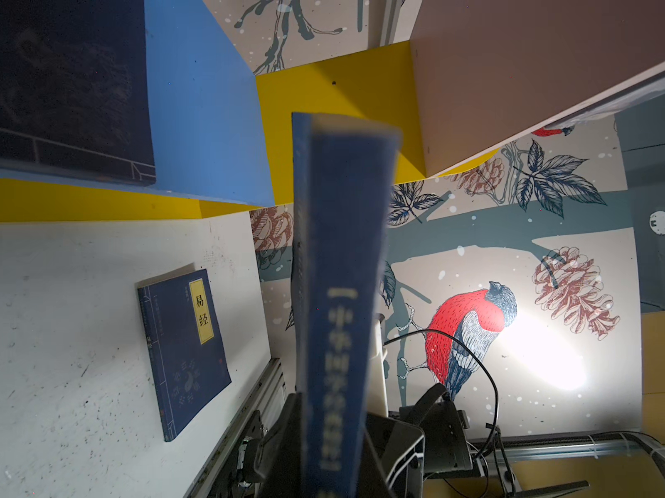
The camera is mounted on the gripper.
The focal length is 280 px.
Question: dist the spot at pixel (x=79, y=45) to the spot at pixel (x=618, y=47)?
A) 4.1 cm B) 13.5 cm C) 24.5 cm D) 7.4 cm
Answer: C

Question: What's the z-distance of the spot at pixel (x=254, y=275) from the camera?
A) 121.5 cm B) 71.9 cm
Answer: B

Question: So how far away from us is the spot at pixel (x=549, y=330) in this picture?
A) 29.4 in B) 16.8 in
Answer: A

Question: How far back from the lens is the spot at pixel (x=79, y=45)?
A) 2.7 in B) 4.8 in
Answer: B

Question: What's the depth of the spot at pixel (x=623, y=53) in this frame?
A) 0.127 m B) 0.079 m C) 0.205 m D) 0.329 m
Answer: A

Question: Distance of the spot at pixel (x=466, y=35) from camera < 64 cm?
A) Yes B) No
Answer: A

